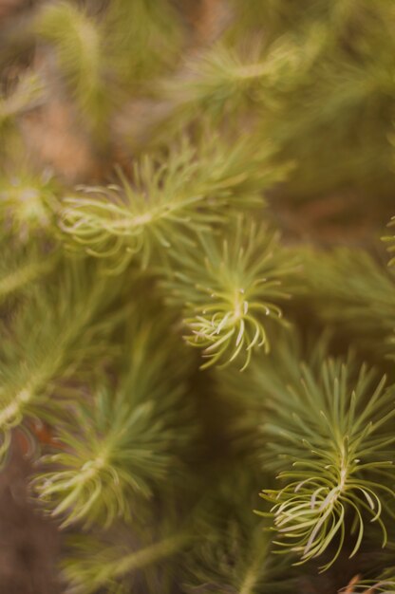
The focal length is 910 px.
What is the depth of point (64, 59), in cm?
37.0
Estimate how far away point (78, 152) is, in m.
0.418
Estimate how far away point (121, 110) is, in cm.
40.6
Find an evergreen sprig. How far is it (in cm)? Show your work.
Location: (167, 202)
Opposite edges: (72, 238), (283, 168)
Size in the image = sqrt((283 - 72)**2 + (238 - 168)**2) = 222 px
Physical size ~ 8.0 cm
Distance from the camera = focal length * physical size / size in the image = 910 * 8.0 / 222 = 32.8 cm
